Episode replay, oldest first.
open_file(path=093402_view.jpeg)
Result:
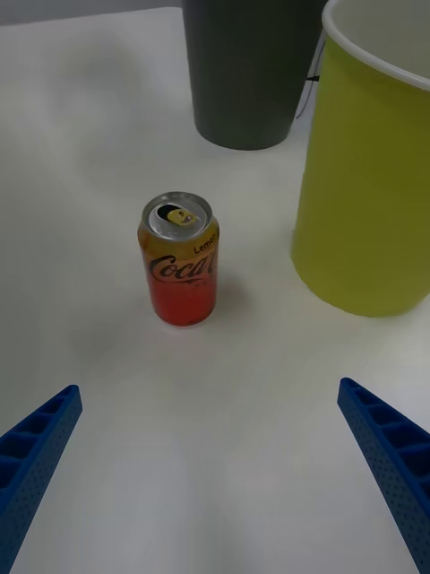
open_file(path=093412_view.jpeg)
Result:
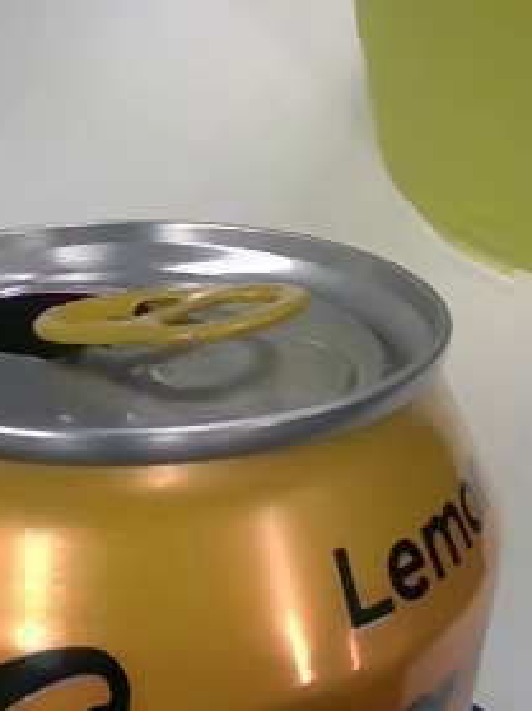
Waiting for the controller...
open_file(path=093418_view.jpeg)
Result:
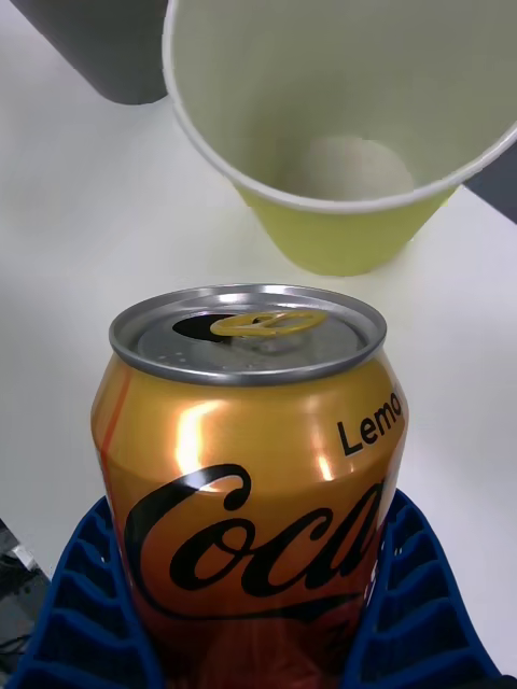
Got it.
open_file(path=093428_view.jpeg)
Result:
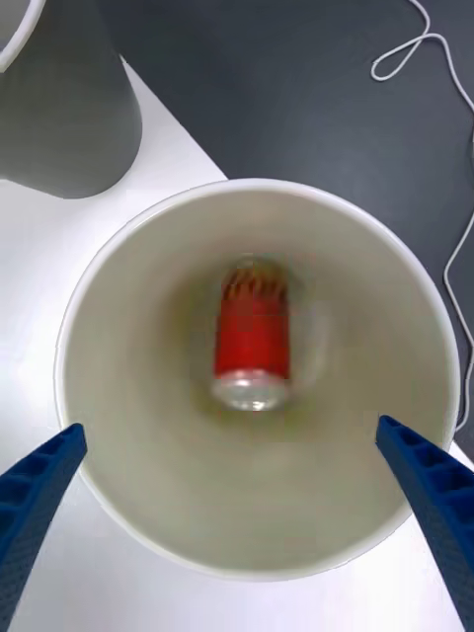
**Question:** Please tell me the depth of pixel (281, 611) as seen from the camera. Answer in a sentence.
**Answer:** Pixel (281, 611) sits 0.435 m from the camera.

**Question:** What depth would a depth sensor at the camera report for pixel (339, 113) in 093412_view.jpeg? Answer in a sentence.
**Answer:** In camera coordinates, pixel (339, 113) in 093412_view.jpeg has a depth of 0.430 m.

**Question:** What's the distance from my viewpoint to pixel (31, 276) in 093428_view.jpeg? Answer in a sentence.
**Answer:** The camera is separated from pixel (31, 276) in 093428_view.jpeg by 0.455 m.

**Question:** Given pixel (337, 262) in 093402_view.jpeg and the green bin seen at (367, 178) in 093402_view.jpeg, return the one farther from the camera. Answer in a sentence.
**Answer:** Between pixel (337, 262) in 093402_view.jpeg and the green bin seen at (367, 178) in 093402_view.jpeg, the more distant from the lens is pixel (337, 262) in 093402_view.jpeg.

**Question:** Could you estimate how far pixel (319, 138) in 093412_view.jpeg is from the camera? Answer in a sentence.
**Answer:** Pixel (319, 138) in 093412_view.jpeg has a depth from the camera of 0.426 m.

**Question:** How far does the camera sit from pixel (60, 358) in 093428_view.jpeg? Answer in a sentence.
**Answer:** Pixel (60, 358) in 093428_view.jpeg is at a depth of 0.208 m.

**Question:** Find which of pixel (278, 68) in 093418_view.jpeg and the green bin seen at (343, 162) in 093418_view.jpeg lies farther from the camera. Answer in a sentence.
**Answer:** Comparing the green bin seen at (343, 162) in 093418_view.jpeg and pixel (278, 68) in 093418_view.jpeg, the more distant object is the green bin seen at (343, 162) in 093418_view.jpeg.

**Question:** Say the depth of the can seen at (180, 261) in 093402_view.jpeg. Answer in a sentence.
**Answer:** The can seen at (180, 261) in 093402_view.jpeg has a depth from the camera of 0.266 m.

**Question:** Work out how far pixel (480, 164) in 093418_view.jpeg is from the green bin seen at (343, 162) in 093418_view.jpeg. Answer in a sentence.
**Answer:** The distance of pixel (480, 164) in 093418_view.jpeg from the green bin seen at (343, 162) in 093418_view.jpeg is about 0.270 m.

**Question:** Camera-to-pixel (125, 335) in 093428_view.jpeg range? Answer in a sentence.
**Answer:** Relative to the camera, pixel (125, 335) in 093428_view.jpeg sits at a depth of 0.271 m.

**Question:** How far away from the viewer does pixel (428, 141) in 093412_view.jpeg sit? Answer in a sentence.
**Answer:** Pixel (428, 141) in 093412_view.jpeg is at a depth of 0.346 m.

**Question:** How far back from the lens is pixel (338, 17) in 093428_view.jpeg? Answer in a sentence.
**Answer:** The camera's distance to pixel (338, 17) in 093428_view.jpeg comes out to 1.103 m.

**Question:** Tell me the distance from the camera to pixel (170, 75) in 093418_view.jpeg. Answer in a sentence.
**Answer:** The z-distance from the camera to pixel (170, 75) in 093418_view.jpeg is 0.237 m.

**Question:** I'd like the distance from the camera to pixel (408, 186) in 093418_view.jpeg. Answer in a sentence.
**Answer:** Pixel (408, 186) in 093418_view.jpeg sits 0.423 m from the camera.

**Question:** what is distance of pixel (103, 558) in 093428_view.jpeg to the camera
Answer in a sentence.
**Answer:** From the lens, pixel (103, 558) in 093428_view.jpeg is about 0.446 m away.

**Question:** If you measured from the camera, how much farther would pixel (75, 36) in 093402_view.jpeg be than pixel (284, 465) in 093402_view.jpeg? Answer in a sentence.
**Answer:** The camera's distance to pixel (75, 36) in 093402_view.jpeg is greater than its distance to pixel (284, 465) in 093402_view.jpeg by 0.482 m.

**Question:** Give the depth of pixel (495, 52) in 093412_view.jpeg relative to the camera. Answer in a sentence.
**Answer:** Looking through the camera, pixel (495, 52) in 093412_view.jpeg is about 0.271 m away.

